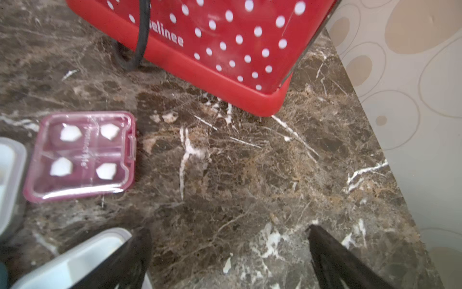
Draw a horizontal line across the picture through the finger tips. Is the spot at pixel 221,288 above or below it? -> The spot at pixel 221,288 appears below the finger tips in the picture.
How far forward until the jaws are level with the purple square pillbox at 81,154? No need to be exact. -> Something like 6 centimetres.
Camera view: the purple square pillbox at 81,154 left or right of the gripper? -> Should be left.
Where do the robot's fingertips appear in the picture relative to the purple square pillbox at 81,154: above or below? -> In the picture, the robot's fingertips are below the purple square pillbox at 81,154.
